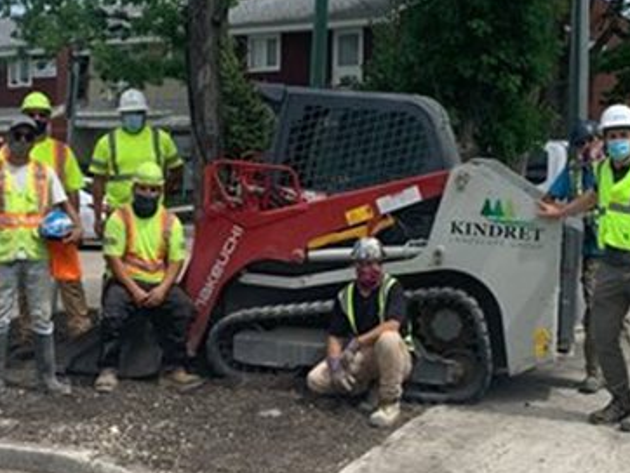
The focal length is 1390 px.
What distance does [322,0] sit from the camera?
1516 cm

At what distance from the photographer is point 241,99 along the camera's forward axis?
105ft

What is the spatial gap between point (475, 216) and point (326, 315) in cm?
127

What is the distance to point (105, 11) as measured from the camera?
3465cm

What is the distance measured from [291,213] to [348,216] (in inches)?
16.0

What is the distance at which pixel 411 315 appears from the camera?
963cm

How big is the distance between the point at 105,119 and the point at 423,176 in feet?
116

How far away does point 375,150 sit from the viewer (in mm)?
9844

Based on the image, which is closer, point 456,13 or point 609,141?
point 609,141

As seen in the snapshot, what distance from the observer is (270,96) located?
33.8 ft

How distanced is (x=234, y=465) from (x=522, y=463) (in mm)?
1690

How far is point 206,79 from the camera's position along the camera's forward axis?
12953 millimetres

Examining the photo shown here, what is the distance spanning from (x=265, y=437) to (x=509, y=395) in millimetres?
2140

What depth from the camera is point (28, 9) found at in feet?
114

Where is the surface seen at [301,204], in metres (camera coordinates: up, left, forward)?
(0.23, 0.09, 9.78)

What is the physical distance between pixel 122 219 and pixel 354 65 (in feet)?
98.6

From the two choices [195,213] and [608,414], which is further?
[195,213]

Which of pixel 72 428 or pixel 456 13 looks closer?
pixel 72 428

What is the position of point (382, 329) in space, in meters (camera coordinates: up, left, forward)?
(-0.59, -0.43, 8.86)

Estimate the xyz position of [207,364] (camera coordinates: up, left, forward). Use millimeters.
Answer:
(-934, 781, 10099)

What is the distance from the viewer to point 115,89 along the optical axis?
38112 millimetres
